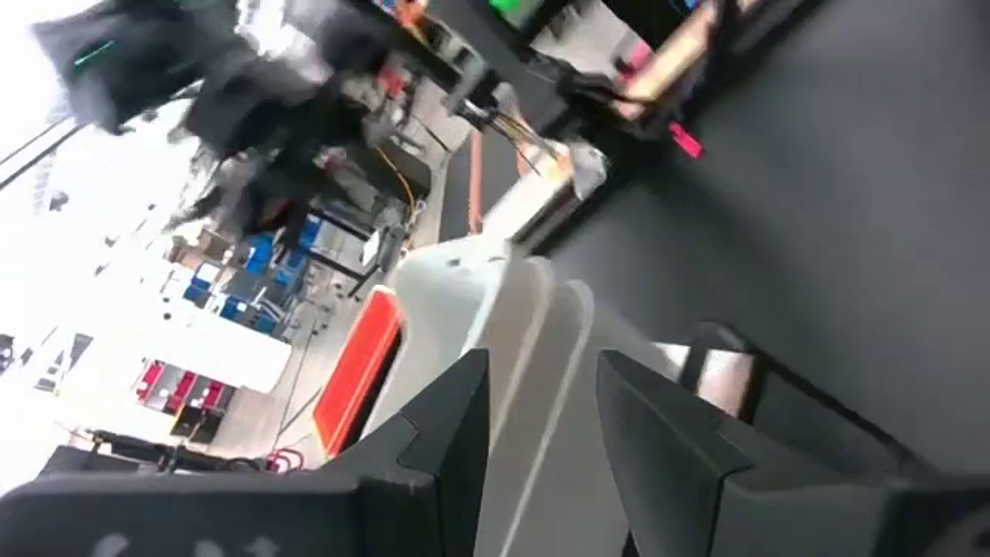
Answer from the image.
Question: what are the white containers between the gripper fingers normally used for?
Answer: holding or storing things

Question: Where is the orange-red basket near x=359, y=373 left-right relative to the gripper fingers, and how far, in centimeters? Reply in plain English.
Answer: I'd say 15.1 centimeters left.

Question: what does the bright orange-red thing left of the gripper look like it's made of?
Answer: it looks like it's made of plastic.

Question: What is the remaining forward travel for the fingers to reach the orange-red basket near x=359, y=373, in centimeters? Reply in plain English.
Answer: Roughly 34.3 centimeters.

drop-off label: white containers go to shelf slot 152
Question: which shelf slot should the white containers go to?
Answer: slot 152

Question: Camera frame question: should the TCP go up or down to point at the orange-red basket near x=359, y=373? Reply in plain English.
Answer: Direction: down.

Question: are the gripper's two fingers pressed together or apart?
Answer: apart

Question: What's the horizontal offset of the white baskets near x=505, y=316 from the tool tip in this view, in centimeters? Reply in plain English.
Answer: Should be 0.8 centimeters left.

